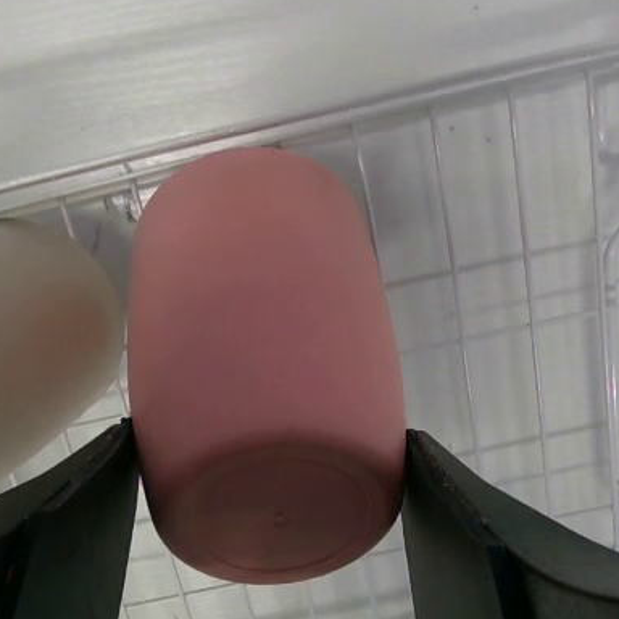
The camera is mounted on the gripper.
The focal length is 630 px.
width across the coral-red plastic cup at pixel <265, 384> = 5.8 centimeters
real length of the coral-red plastic cup at pixel <265, 384> = 10.4 centimeters
